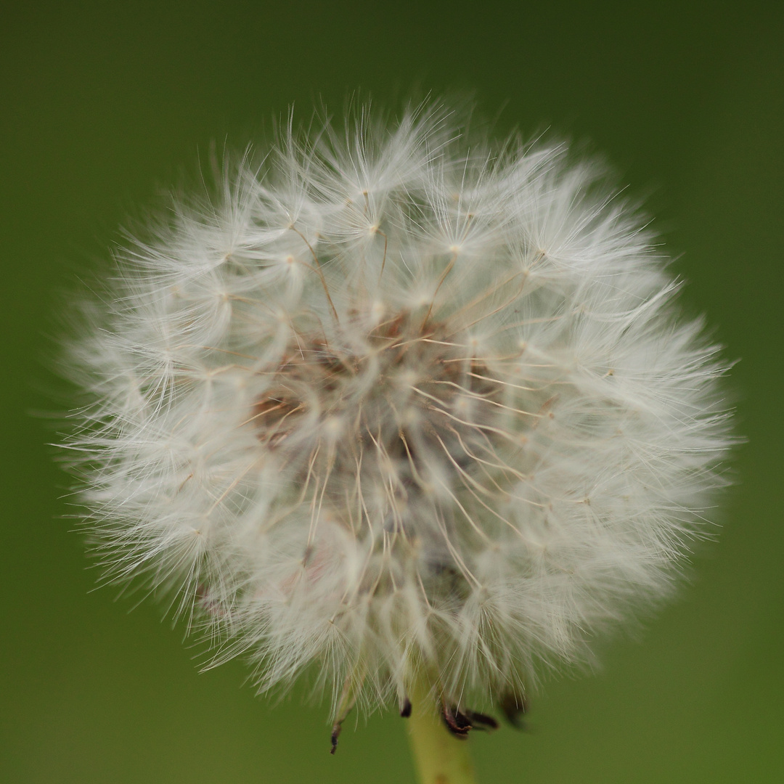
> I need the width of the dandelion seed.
roughly 4.4 centimetres
